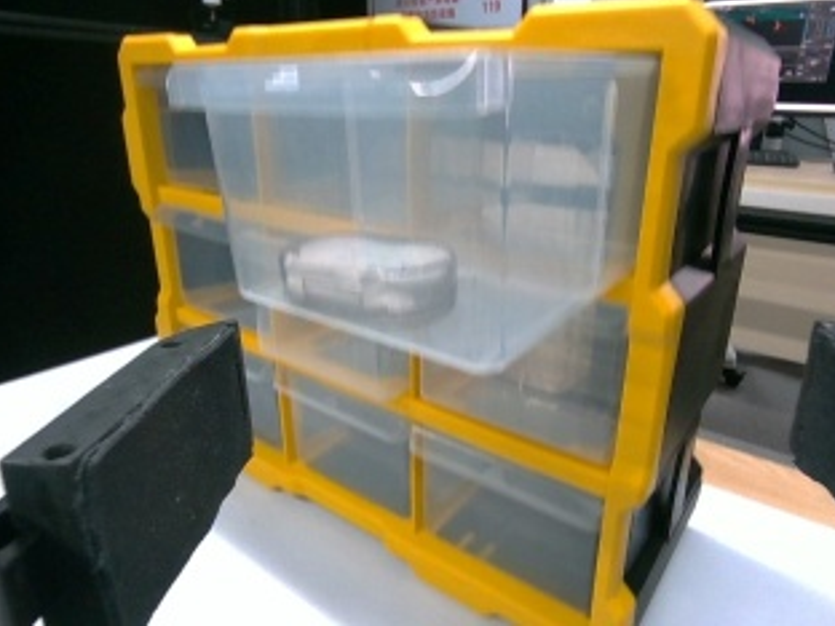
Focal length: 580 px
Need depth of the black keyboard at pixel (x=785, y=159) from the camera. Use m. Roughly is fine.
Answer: 1.48
